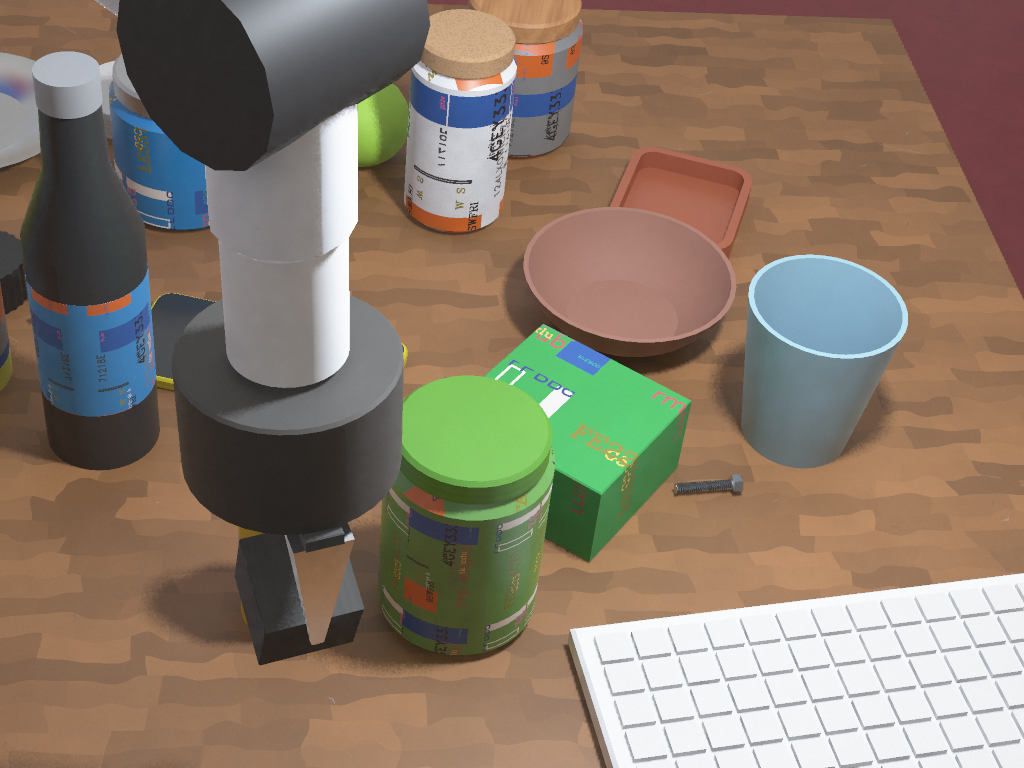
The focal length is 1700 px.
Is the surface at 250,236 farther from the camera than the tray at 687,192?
No
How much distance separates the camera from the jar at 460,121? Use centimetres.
102.3
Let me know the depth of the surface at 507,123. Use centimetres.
104.6
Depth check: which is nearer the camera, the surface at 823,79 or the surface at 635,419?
surface at 635,419
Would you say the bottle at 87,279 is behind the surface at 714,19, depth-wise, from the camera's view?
No
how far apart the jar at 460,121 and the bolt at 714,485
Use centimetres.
27.2
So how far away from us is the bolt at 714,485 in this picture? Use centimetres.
93.2
